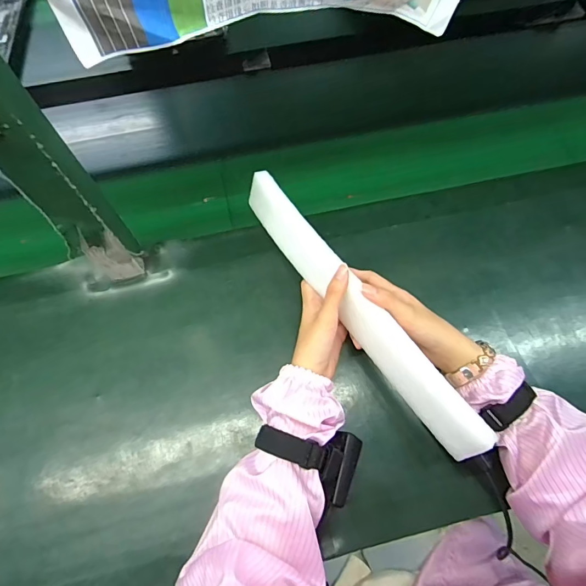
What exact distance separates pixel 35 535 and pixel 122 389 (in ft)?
0.53

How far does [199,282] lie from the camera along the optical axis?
0.50 m

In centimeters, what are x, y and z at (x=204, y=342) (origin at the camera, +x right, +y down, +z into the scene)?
(-10.6, 5.9, 47.9)

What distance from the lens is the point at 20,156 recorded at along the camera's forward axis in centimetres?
29.9

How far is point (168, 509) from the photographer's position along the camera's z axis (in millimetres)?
414

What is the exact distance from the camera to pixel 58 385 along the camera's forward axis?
18.25 inches

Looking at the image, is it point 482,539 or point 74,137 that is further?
point 74,137

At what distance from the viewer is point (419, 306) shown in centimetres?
41.6

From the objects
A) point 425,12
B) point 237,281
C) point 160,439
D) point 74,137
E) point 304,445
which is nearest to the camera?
point 425,12

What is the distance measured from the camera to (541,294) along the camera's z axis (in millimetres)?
499

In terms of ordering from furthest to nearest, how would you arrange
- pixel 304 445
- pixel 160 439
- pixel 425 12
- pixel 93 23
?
pixel 160 439
pixel 304 445
pixel 425 12
pixel 93 23

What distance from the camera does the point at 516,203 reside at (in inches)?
21.67

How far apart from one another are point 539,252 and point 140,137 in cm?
59.3

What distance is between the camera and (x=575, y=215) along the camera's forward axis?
0.53 meters

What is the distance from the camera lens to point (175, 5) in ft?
0.90

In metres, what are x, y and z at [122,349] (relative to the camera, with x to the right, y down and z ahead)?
(-0.205, 0.067, 0.476)

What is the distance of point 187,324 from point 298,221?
0.605 feet

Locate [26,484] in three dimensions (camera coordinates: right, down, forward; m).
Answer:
(-0.286, 0.205, 0.425)

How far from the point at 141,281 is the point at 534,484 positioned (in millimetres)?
479

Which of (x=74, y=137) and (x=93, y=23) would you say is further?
(x=74, y=137)

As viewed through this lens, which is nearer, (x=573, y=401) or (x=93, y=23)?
(x=93, y=23)

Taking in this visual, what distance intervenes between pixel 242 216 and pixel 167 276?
0.13 metres

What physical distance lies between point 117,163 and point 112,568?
0.53m
